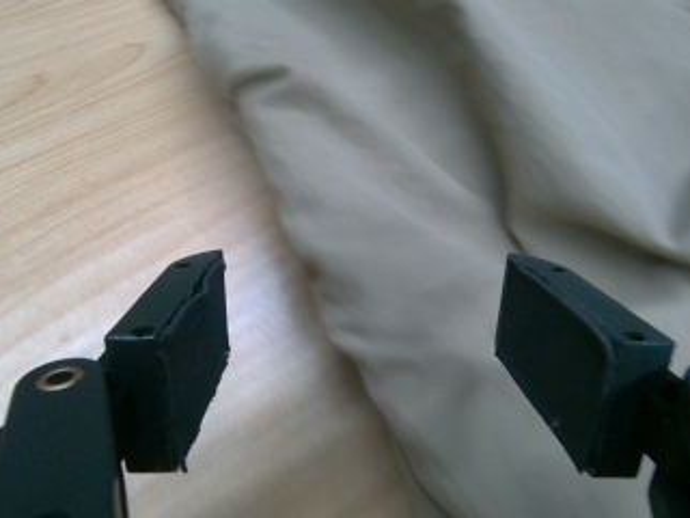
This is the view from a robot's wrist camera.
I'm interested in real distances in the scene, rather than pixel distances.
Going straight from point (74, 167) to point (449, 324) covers 14 cm.
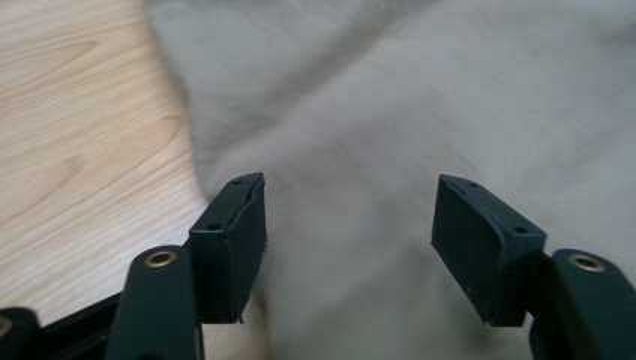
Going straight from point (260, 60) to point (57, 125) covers 9 cm.
